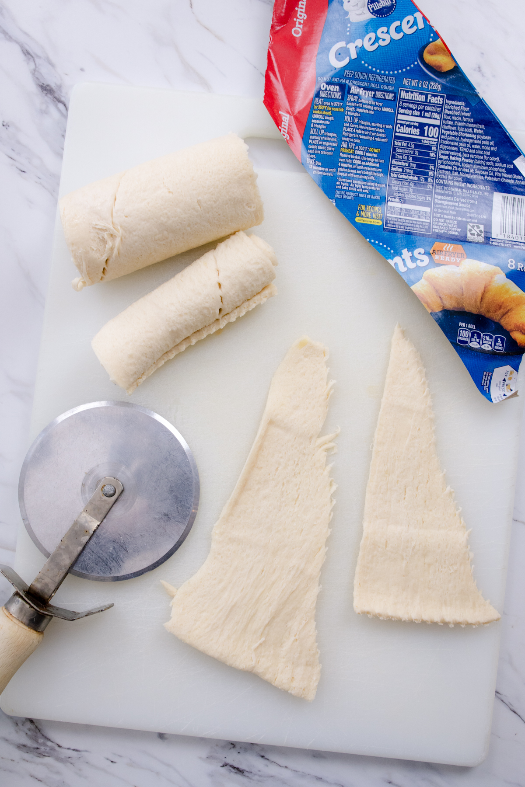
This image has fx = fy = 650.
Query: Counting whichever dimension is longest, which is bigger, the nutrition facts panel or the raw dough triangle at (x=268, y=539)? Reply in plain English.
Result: When sizing up the nutrition facts panel and the raw dough triangle at (x=268, y=539), the larger one is the raw dough triangle.
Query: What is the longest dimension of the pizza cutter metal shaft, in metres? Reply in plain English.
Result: A ruler laid along the pizza cutter metal shaft would read about 0.074 metres.
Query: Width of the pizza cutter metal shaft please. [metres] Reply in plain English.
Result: The span of the pizza cutter metal shaft from edge to edge is 0.012 metres.
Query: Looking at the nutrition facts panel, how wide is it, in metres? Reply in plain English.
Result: The real-world width of the nutrition facts panel is close to 0.026 metres.
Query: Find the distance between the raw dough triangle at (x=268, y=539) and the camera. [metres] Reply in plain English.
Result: The photo places the raw dough triangle at (x=268, y=539) at a depth of 0.367 metres.
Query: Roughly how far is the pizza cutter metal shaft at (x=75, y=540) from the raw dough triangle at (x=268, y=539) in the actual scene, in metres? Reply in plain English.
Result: Taking depth into account, the pizza cutter metal shaft at (x=75, y=540) and the raw dough triangle at (x=268, y=539) are 0.105 metres apart.
